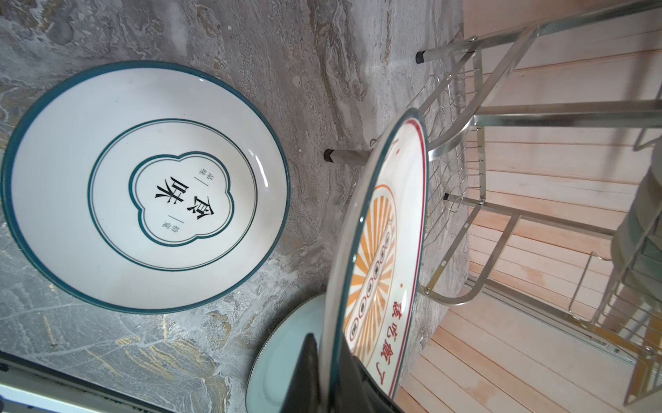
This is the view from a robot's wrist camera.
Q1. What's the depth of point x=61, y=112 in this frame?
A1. The camera is 146 millimeters from point x=61, y=112.

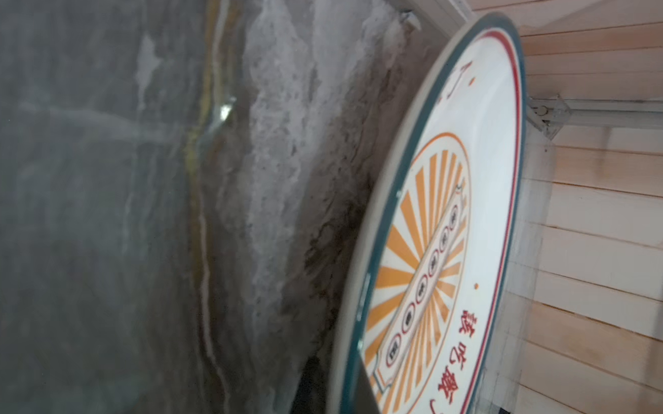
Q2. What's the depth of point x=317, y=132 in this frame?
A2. The camera is 98 millimeters from point x=317, y=132.

